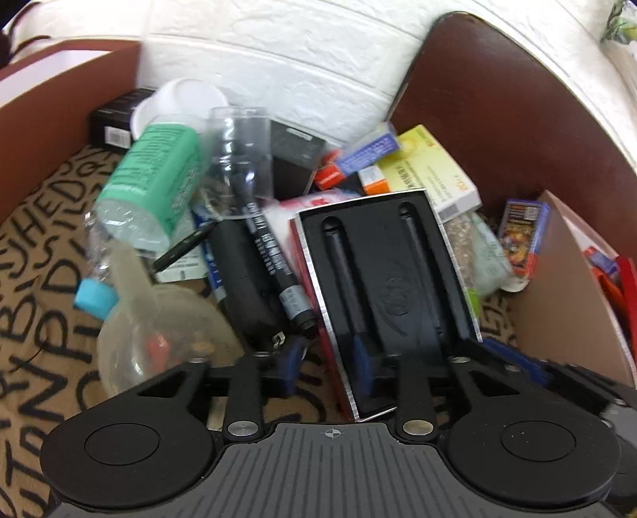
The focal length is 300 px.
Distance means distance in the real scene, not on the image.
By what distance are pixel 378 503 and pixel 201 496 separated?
0.032m

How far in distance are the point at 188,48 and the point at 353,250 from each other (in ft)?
1.036

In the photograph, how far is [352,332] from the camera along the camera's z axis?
0.545ft

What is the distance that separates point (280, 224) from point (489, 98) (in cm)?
25.6

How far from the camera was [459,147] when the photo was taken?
0.293m

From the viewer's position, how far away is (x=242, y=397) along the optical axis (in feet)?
0.241

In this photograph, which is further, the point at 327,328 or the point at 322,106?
the point at 322,106

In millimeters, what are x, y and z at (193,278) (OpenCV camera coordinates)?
(-98, 6, 197)

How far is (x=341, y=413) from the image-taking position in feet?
0.581

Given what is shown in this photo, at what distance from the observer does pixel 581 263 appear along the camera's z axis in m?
0.213

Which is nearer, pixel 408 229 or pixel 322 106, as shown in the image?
pixel 408 229

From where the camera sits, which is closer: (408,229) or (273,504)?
(273,504)

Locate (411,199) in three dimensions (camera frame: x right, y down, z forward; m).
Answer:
(0.056, -0.048, 0.196)

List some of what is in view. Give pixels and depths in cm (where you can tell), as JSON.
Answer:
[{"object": "black marker pen", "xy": [275, 259], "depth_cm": 19.1}, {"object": "white embossed brick wall", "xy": [279, 52], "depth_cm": 25.5}, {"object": "clear plastic cup", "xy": [241, 152]}]

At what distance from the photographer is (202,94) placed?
0.780 feet

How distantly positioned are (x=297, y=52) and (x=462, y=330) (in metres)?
0.306

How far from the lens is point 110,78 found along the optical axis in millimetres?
215

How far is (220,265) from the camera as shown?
18.2cm
